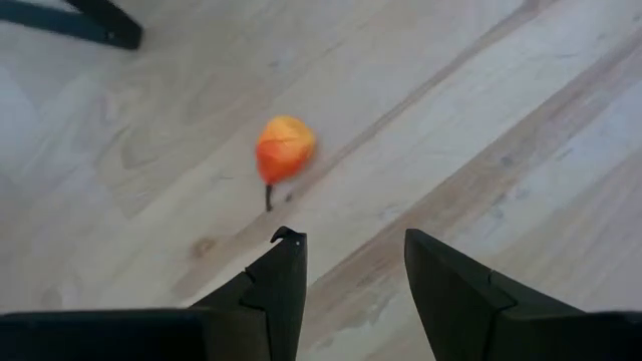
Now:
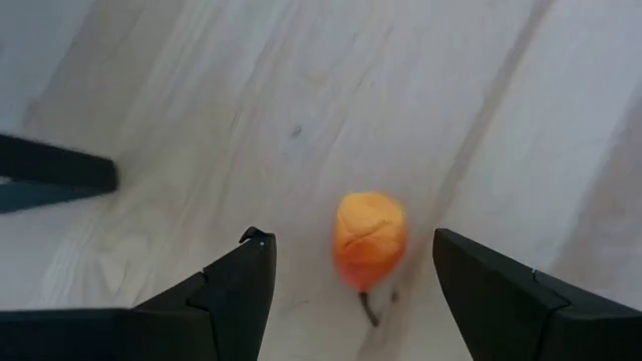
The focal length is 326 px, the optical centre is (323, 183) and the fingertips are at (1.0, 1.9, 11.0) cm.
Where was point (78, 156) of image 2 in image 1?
[122, 15]
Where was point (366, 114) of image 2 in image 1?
[325, 72]
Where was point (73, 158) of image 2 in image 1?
[116, 13]
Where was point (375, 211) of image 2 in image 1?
[293, 131]
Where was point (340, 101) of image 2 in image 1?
[312, 56]
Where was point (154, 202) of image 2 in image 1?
[159, 71]
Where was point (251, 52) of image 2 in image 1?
out of view
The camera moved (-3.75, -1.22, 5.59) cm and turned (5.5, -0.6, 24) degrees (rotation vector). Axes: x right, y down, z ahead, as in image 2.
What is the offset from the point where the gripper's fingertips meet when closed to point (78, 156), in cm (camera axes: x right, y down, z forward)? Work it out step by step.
Match in image 1: (122, 15)
Lens distortion: small
Without the rotation = (122, 15) rotated by (-5.5, 0.6, -24) degrees = (90, 143)
Disparity in y = 143 - 156 = -13 px
Pixels from centre = 143 - 183 = -40 px
Depth = (focal length · move down - pixels from centre · move ahead) / disparity = (326 · (-1.22) - (-40) · 5.59) / (-13) = (-397.72 - (-223.6)) / (-13) = -174.12 / (-13) = 13.4 cm
Right of the camera = (x - centre x) · depth / focal length = (78 - 323) · 13.4 / 326 = -10.1 cm
Down from the camera = (y - centre y) · depth / focal length = (156 - 183) · 13.4 / 326 = -1.1 cm
Offset = (right, down, depth) - fingertips = (-10.1, -1.1, 13.4) - (1.0, 1.9, 11.0) = (-11.1, -3.0, 2.4) cm
Is that point where the fingertips would close? no
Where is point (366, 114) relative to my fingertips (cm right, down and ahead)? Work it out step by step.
Match in image 1: (325, 72)
Lens distortion: small
Without the rotation = (325, 72) rotated by (-5.5, 0.6, -24) degrees = (290, 113)
Disparity in x = 290 - 366 = -76 px
Pixels from centre = 290 - 323 = -33 px
Depth = (focal length · move right - pixels from centre · move ahead) / disparity = (326 · (-3.75) - (-33) · 5.59) / (-76) = (-1222.5 - (-184.47)) / (-76) = -1038.03 / (-76) = 13.7 cm
Right of the camera = (x - centre x) · depth / focal length = (366 - 323) · 13.7 / 326 = 1.8 cm
Down from the camera = (y - centre y) · depth / focal length = (114 - 183) · 13.7 / 326 = -2.9 cm
Offset = (right, down, depth) - fingertips = (1.8, -2.9, 13.7) - (1.0, 1.9, 11.0) = (0.8, -4.8, 2.7) cm
Is that point where the fingertips would close? no
